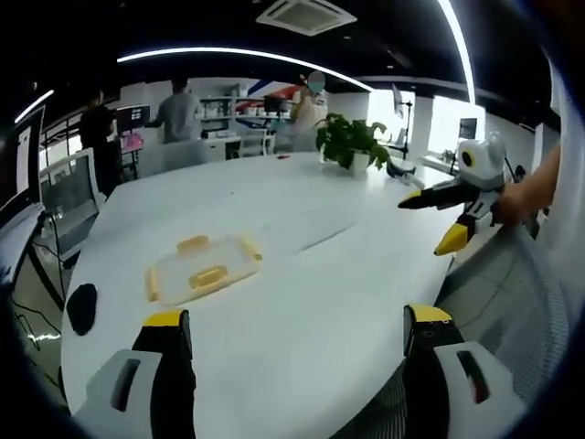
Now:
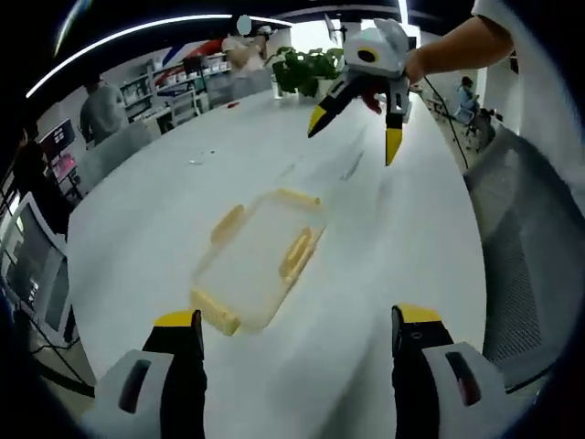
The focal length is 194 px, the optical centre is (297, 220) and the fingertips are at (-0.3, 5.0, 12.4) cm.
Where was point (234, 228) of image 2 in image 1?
[198, 249]
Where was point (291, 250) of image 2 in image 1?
[201, 273]
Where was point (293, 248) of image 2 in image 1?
[204, 272]
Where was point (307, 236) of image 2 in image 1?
[220, 271]
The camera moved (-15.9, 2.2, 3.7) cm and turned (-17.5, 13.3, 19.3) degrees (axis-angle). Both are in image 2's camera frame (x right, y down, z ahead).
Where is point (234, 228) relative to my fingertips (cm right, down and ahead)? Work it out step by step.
Same point in image 1: (198, 249)
Lens distortion: too large to triangulate
Depth ~ 25.1 cm
Right of the camera ~ -8.4 cm
Down from the camera ~ 1.0 cm
Offset = (right, down, depth) - fingertips = (-8.4, 1.0, 25.1) - (-0.3, 5.0, 12.4) = (-8.1, -4.0, 12.7) cm
Between the fingers? no
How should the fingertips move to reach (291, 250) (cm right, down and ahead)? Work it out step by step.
Same point in image 1: (201, 273)
Lens distortion: too large to triangulate
Depth ~ 18.7 cm
Right of the camera = (x - centre x) * depth / focal length = (291 - 297) * 18.7 / 194 = -0.6 cm
Down from the camera = (y - centre y) * depth / focal length = (250 - 220) * 18.7 / 194 = 2.9 cm
Offset = (right, down, depth) - fingertips = (-0.6, 2.9, 18.7) - (-0.3, 5.0, 12.4) = (-0.3, -2.1, 6.3) cm
Between the fingers? no
